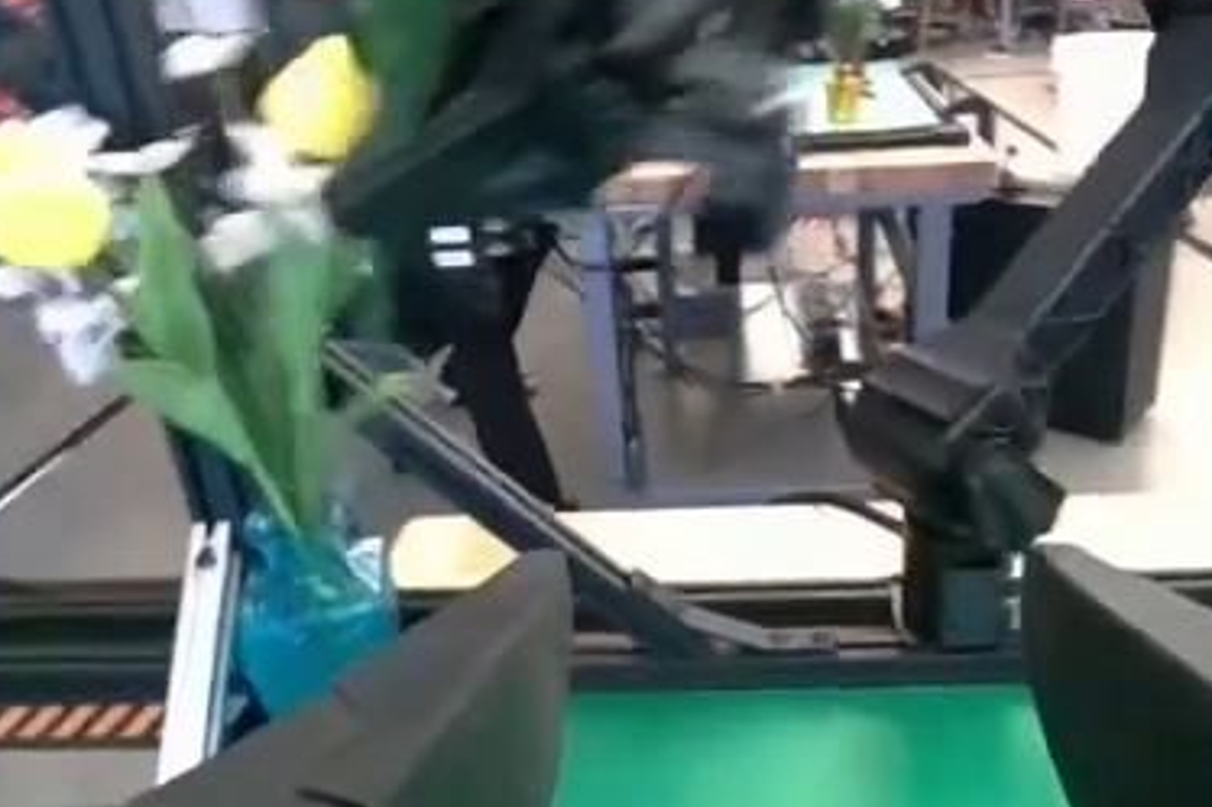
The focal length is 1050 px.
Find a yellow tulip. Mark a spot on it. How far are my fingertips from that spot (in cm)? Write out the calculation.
Where the fingertips would meet: at (781, 604), depth ≈ 10.9 cm
Yellow tulip: at (319, 92), depth ≈ 28.3 cm
Ahead = object depth - fingertip depth = 28.3 - 10.9 = 17.4 cm
Right of the fingertips ≈ -10.8 cm
Down from the fingertips ≈ -10.9 cm
Distance = √(ahead² + right² + down²) = √(17.4² + (-10.8)² + (-10.9)²) = 23.2 cm
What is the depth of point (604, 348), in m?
1.898
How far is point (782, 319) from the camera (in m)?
3.046
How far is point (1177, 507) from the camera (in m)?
0.656
